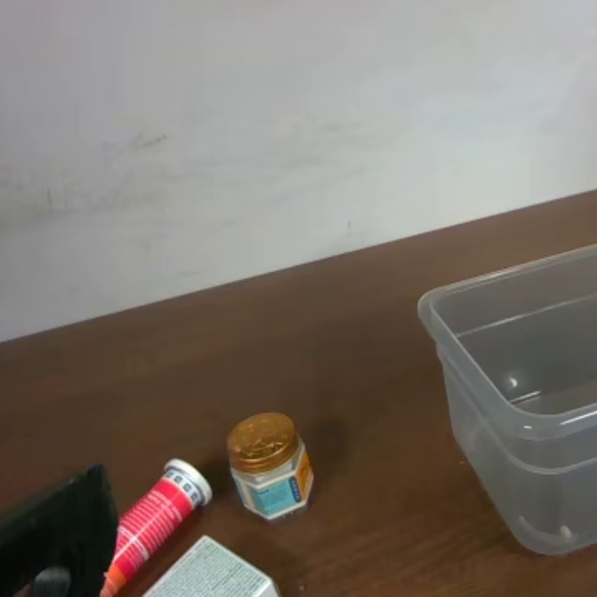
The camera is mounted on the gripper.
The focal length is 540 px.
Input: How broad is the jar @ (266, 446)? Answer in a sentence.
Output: The jar @ (266, 446) is roughly 4.1 centimeters across.
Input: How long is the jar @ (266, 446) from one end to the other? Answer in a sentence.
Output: The length of the jar @ (266, 446) is about 5.9 centimeters.
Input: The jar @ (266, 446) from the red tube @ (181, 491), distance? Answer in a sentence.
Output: The real-world distance between the jar @ (266, 446) and the red tube @ (181, 491) is approximately 6.1 centimeters.
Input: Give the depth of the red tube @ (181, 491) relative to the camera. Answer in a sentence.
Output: The z-distance from the camera to the red tube @ (181, 491) is 30.8 centimeters.
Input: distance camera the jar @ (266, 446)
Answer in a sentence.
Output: The camera sees the jar @ (266, 446) at a depth of 29.5 centimeters.
